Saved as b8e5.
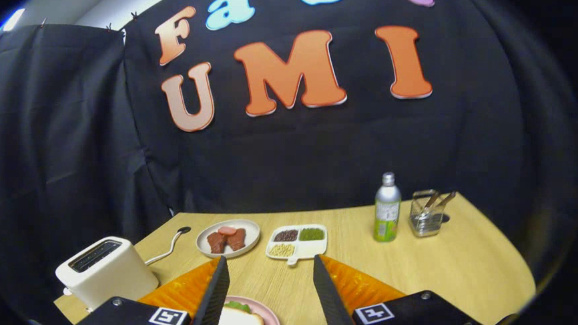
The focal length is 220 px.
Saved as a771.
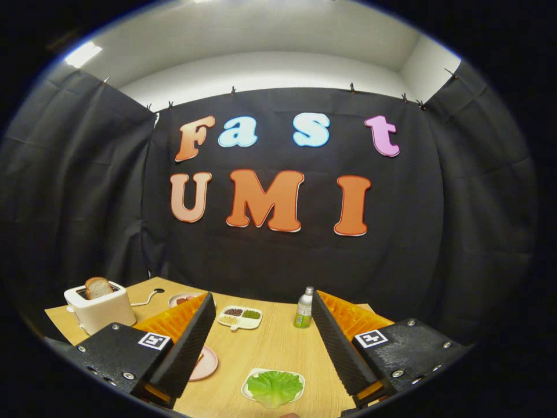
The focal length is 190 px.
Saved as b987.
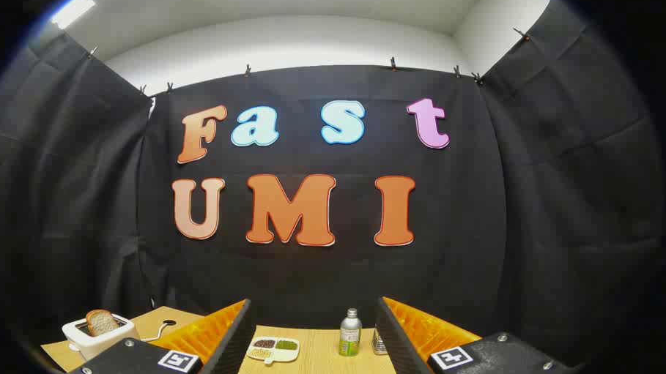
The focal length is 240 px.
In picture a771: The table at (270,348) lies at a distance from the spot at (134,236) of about 1125 mm.
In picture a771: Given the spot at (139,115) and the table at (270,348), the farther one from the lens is the spot at (139,115).
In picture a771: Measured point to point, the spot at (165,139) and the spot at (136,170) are 331 mm apart.
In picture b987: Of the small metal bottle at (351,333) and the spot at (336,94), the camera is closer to the small metal bottle at (351,333).
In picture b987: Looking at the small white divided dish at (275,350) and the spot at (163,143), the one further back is the spot at (163,143).
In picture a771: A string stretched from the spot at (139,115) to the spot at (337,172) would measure 1508 mm.
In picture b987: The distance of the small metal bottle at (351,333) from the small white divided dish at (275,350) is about 246 mm.
